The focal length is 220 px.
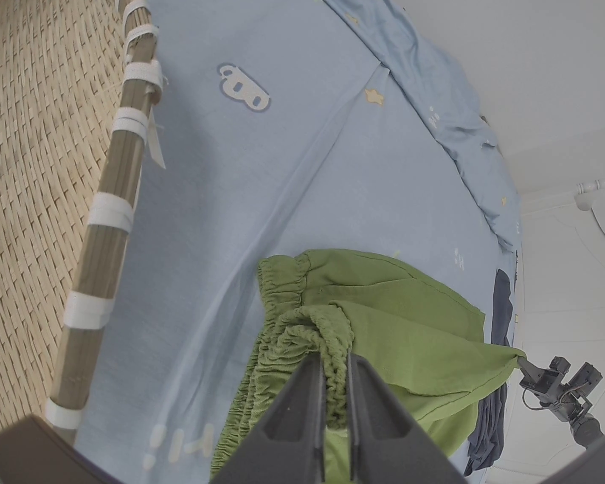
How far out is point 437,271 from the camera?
27.6 centimetres

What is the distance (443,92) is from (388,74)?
0.134 metres

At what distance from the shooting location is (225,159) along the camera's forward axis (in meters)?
0.143

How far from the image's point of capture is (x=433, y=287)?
0.777 feet

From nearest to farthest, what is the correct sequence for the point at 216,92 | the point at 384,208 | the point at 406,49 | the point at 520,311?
the point at 216,92
the point at 384,208
the point at 406,49
the point at 520,311

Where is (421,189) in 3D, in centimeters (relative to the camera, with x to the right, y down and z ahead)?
(17.0, -7.7, 28.4)

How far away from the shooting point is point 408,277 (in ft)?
0.684

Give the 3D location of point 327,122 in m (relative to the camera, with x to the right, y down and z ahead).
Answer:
(0.022, -0.116, 0.196)

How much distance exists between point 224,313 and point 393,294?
0.143 m

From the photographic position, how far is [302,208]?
0.557ft

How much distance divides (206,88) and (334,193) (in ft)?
0.441

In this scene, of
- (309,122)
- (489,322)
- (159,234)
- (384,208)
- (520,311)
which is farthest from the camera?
(520,311)

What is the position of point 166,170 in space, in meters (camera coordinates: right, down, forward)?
(-0.083, -0.043, 0.121)

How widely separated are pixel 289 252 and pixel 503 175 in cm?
73.5

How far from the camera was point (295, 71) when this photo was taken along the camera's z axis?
0.616 feet

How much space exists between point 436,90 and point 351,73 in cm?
22.5

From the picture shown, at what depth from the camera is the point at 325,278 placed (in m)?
0.151

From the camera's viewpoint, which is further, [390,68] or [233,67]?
[390,68]

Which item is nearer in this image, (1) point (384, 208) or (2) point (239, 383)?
(2) point (239, 383)

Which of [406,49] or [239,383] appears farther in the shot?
[406,49]

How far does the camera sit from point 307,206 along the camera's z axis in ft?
0.566

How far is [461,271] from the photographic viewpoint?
331 millimetres

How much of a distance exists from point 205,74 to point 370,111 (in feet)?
0.640
